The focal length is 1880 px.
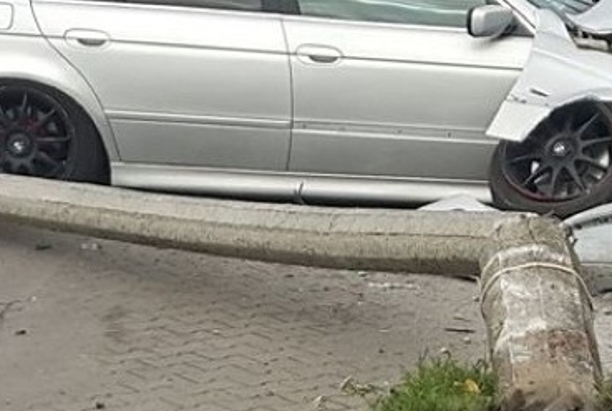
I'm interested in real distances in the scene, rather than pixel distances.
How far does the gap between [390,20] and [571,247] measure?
102 inches

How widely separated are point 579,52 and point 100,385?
2867 millimetres

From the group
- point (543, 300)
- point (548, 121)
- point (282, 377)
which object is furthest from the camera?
point (548, 121)

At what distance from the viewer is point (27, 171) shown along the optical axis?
29.9ft

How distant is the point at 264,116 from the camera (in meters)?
8.73

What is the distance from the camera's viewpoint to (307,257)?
298 inches

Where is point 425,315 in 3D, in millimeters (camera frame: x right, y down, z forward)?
(483, 446, 7603)

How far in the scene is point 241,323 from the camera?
7.60 m

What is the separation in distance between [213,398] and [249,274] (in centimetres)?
172

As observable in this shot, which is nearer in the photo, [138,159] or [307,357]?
[307,357]

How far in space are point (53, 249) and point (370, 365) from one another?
2416 mm

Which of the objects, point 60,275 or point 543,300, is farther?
point 60,275

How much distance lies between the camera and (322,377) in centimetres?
686

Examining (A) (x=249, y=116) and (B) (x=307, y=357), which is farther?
(A) (x=249, y=116)

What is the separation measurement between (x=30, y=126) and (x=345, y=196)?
1.58 meters

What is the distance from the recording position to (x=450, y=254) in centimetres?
674

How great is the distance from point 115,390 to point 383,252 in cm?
113

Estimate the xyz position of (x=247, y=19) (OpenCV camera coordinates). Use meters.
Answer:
(-0.27, -0.87, 8.78)

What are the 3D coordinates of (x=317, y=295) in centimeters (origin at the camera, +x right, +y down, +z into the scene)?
(5, 38, 797)

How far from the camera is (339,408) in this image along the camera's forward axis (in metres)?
6.45

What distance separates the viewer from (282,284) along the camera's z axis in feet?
26.8

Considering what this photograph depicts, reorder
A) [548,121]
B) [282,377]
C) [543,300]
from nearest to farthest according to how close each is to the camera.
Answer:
[543,300]
[282,377]
[548,121]

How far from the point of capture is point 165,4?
892 centimetres
